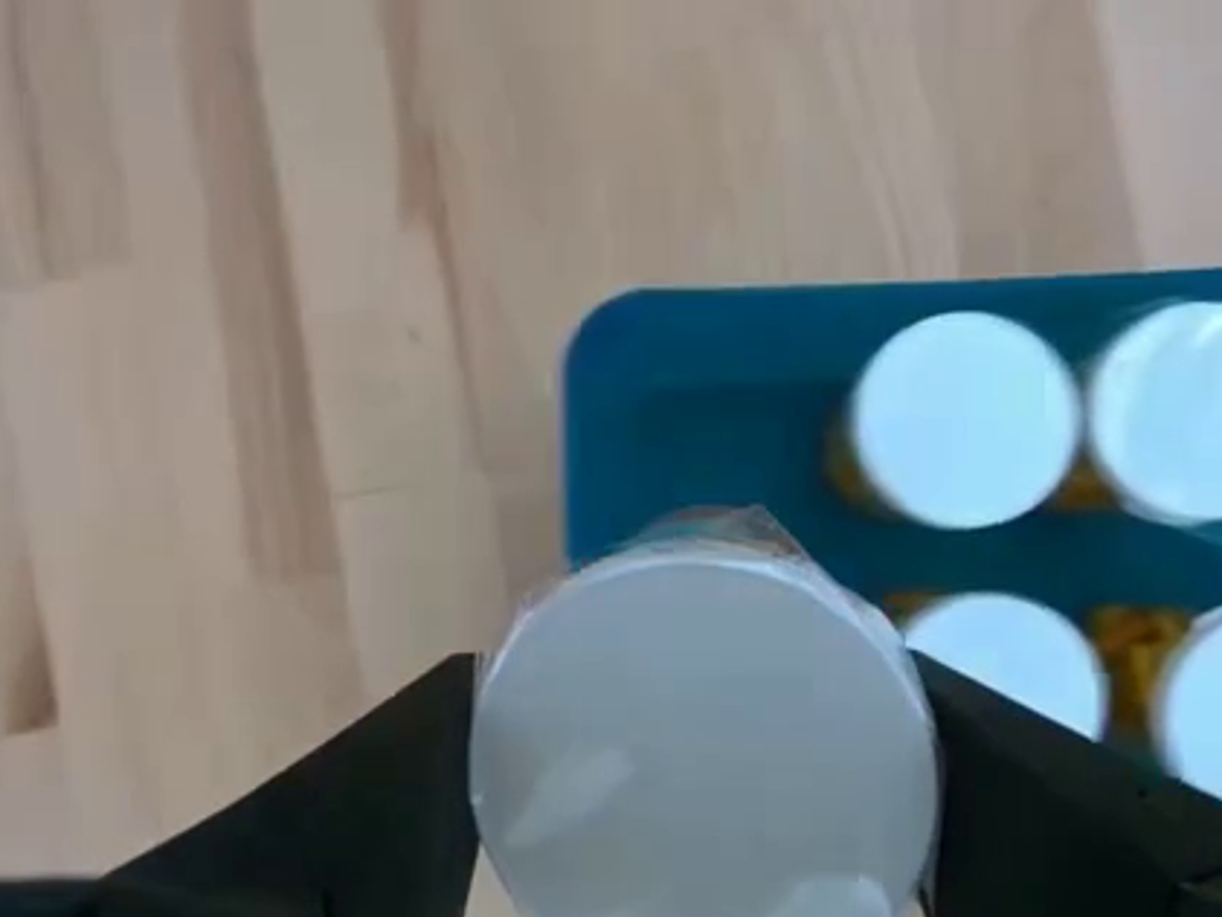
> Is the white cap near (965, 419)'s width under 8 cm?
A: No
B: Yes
B
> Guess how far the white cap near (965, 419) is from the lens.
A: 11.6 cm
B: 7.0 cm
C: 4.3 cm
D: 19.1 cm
D
